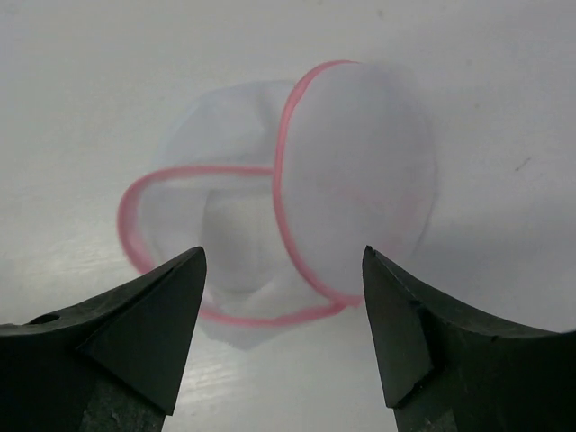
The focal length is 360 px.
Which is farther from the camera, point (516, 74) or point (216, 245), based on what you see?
point (516, 74)

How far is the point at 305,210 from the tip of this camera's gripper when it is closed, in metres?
0.145

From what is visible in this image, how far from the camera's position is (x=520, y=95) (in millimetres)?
311

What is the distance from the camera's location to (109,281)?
280 mm

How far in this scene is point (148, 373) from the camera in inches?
3.67

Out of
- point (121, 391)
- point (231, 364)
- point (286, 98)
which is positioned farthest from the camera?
point (286, 98)

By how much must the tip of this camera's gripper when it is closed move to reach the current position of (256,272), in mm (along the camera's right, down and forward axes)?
(-26, 28, 136)

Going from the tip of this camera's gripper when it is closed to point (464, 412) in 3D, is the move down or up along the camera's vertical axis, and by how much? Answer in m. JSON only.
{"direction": "down", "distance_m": 0.018}

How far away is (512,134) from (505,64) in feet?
0.213

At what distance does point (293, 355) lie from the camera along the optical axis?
28.1 centimetres

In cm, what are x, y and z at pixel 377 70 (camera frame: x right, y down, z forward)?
(7.2, -12.5, 30.7)

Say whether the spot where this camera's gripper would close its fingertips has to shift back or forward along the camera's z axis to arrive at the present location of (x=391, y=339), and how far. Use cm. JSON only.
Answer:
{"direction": "back", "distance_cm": 4.4}

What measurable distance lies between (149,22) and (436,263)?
318mm

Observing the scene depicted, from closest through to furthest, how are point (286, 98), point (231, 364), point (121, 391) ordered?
point (121, 391) < point (231, 364) < point (286, 98)

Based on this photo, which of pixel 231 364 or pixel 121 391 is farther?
pixel 231 364

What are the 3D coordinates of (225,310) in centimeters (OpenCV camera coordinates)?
(-5.6, 7.7, 28.2)

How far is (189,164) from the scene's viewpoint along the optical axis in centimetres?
29.2

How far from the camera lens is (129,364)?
83 mm

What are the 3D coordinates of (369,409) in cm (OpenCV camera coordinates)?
(5.9, 15.6, 27.9)

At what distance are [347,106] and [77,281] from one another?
0.263 metres

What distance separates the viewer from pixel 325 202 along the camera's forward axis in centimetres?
29.4

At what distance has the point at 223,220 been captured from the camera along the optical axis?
289mm

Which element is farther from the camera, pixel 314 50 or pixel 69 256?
pixel 314 50

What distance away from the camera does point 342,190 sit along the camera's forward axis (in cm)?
29.5

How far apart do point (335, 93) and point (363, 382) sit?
0.787 feet

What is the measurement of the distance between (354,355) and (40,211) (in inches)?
10.95

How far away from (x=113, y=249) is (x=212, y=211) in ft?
0.277
